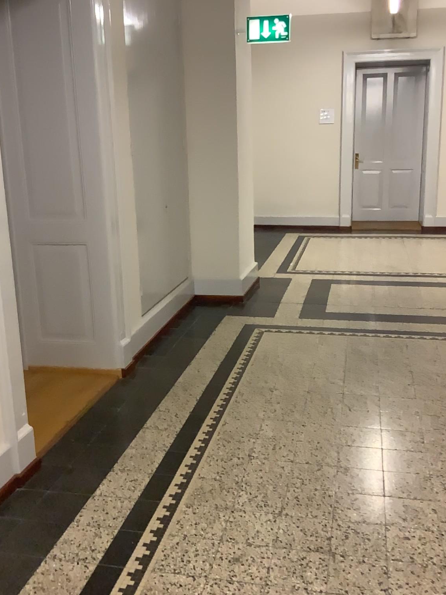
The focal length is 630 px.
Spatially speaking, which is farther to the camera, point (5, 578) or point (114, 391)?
point (114, 391)

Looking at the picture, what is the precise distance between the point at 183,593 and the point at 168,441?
3.40ft

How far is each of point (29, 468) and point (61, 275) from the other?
1371 millimetres

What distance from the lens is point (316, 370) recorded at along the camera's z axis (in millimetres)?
3951

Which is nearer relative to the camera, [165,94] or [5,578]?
[5,578]

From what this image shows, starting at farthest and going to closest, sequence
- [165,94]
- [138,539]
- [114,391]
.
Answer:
[165,94], [114,391], [138,539]

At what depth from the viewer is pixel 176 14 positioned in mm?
4788

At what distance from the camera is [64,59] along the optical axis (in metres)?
3.50

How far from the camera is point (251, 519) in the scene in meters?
2.49

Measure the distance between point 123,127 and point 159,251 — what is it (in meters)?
1.25

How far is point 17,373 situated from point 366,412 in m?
1.78

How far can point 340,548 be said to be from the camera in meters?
2.31

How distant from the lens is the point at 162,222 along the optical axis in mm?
4812

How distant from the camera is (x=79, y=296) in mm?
3880

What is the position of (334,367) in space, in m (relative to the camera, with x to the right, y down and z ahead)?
(0.70, 0.44, 3.99)

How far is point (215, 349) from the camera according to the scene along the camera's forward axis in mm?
4342

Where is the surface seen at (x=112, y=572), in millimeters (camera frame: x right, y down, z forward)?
(-378, 936, 2212)

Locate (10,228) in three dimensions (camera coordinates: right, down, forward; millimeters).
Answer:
(-1284, -421, 3853)

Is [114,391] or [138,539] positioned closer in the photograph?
[138,539]

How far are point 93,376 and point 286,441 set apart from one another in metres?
1.38

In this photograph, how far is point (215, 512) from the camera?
8.31 feet

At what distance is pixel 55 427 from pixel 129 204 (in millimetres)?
1415

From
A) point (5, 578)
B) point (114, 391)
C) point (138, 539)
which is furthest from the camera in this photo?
point (114, 391)
